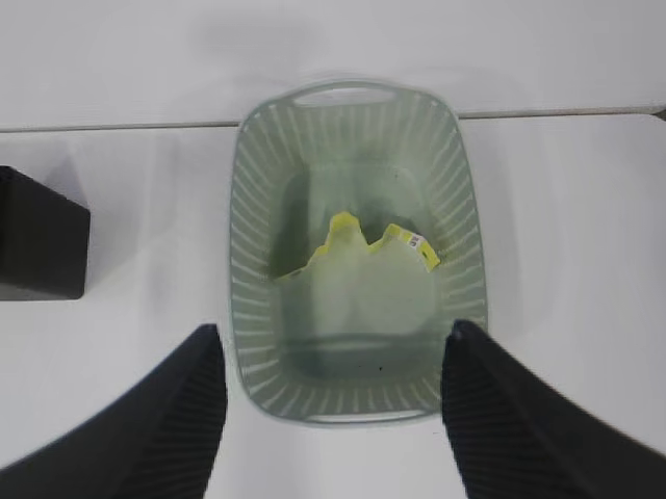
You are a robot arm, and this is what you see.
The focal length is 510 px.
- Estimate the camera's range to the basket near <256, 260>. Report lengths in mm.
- 357 millimetres
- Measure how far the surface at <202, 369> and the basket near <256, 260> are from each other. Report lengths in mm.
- 259 millimetres
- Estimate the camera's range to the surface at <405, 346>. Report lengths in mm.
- 377 millimetres
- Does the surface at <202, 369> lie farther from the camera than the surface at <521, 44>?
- no
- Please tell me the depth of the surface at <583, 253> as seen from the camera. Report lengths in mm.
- 389 millimetres
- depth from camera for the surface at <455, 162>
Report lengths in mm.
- 335 millimetres
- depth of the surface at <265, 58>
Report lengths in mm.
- 438 millimetres
